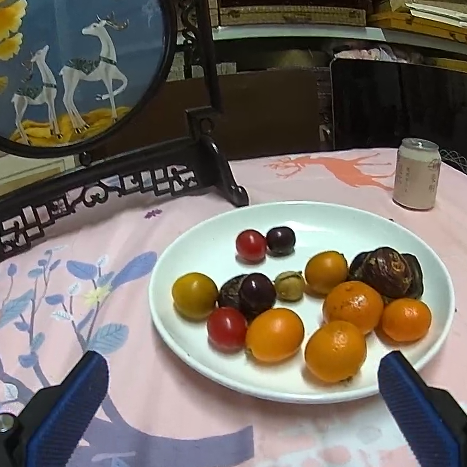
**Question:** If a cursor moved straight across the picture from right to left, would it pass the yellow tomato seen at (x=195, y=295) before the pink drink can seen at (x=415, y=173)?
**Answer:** No.

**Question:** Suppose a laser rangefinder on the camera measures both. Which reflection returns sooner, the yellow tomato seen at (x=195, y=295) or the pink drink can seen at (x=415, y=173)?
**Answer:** The yellow tomato.

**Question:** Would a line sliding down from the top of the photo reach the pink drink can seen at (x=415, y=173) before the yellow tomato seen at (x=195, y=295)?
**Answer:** Yes.

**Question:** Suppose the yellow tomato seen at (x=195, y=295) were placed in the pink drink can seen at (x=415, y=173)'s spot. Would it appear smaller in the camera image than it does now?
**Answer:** Yes.

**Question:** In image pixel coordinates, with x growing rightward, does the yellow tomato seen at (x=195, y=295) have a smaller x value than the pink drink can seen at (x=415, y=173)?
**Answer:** Yes.

